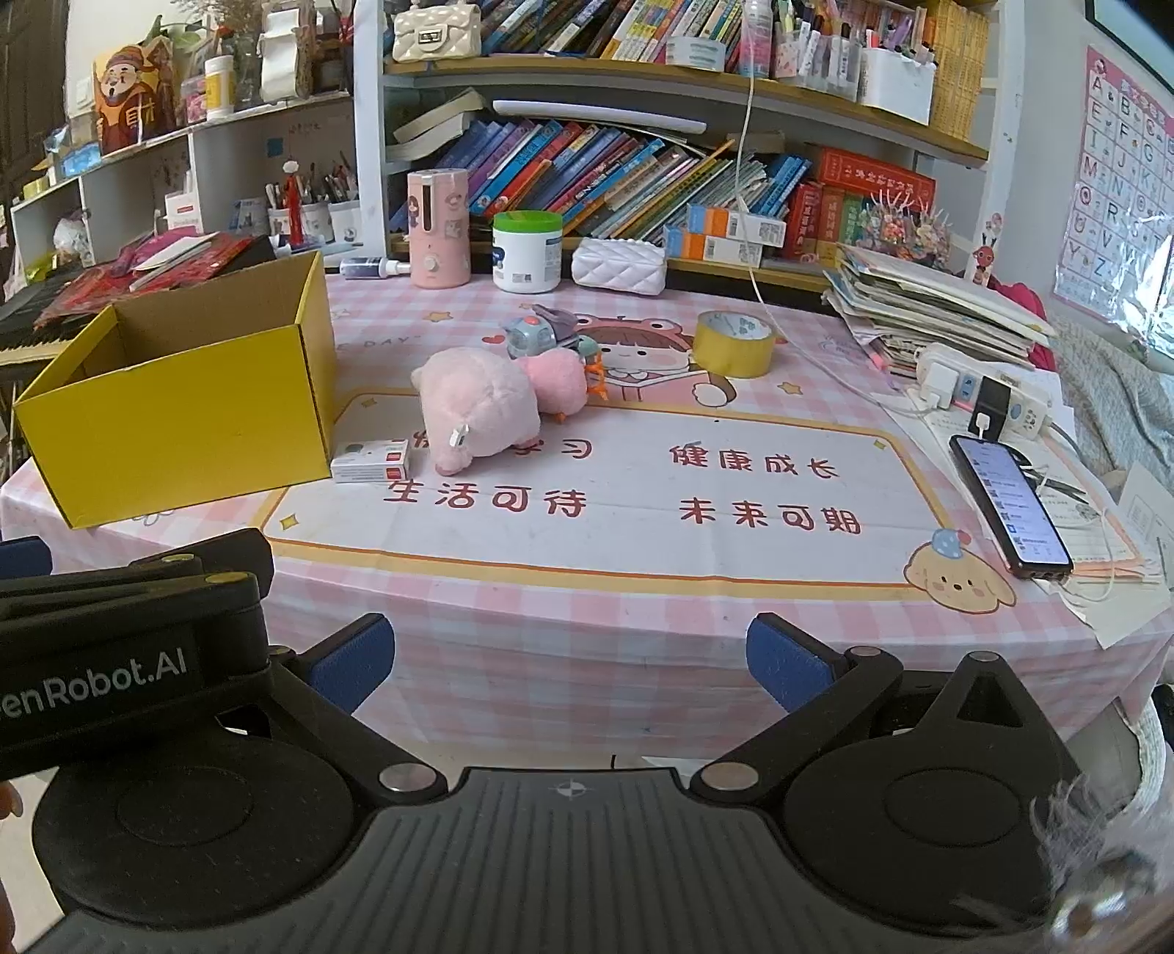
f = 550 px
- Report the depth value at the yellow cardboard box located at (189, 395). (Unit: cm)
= 28.9
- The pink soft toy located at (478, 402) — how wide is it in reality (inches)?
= 3.0
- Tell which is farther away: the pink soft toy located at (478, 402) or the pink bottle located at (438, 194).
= pink bottle
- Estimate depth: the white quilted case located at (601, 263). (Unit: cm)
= 67.1
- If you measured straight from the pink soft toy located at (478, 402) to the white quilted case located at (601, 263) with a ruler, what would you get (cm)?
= 41.8
